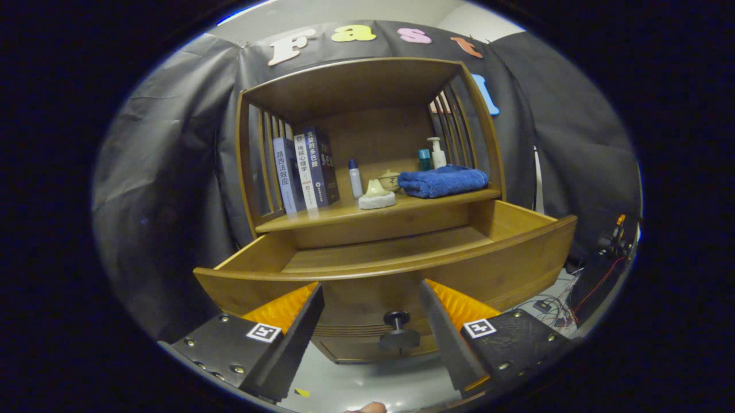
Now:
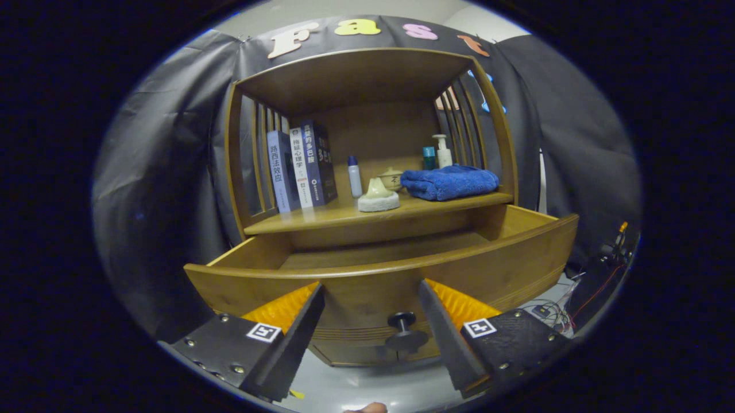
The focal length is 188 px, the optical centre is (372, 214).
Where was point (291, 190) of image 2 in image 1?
[297, 192]
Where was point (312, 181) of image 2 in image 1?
[316, 184]
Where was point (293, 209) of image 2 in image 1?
[299, 209]
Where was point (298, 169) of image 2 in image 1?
[303, 173]
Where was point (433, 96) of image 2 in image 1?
[427, 101]
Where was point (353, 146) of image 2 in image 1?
[353, 150]
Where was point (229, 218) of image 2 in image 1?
[237, 220]
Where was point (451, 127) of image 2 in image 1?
[444, 129]
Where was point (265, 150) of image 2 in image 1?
[271, 155]
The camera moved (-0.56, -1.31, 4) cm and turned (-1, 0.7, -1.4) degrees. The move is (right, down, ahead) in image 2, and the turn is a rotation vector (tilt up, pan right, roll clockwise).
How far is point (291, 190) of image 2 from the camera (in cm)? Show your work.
Match in image 1: (297, 192)
Lens distortion: small
Corrected for the turn = (297, 192) rotated by (1, -0.7, 1.4) degrees = (295, 187)
Disparity in x = 295 - 291 = 4 px, too small to triangulate
Depth ≈ 46.6 cm
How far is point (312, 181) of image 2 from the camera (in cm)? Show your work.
Match in image 1: (316, 184)
Lens distortion: small
Corrected for the turn = (316, 184) rotated by (1, -0.7, 1.4) degrees = (314, 179)
Disparity in x = 314 - 312 = 2 px, too small to triangulate
Depth ≈ 46.9 cm
